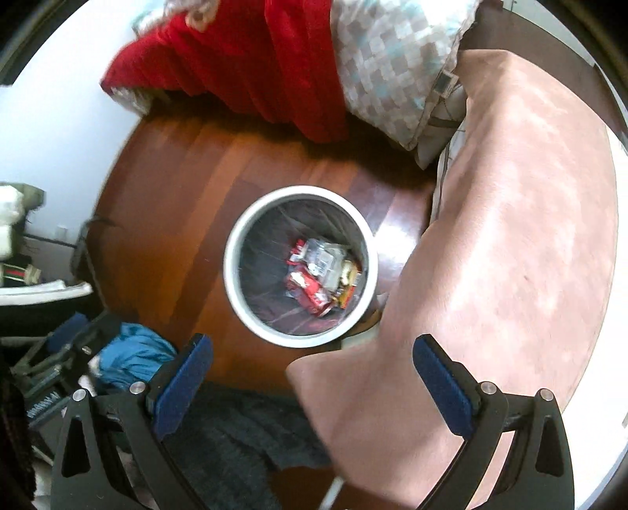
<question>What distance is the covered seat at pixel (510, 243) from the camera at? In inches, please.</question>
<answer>around 5.4 in</answer>
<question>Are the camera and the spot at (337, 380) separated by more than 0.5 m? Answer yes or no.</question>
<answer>no</answer>
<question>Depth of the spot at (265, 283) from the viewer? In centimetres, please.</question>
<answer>around 47.6 cm</answer>
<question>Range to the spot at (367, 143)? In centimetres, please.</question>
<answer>around 63.2 cm</answer>
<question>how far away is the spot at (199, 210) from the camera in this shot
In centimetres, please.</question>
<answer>around 77.0 cm</answer>
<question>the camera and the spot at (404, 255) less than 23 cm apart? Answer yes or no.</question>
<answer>no</answer>
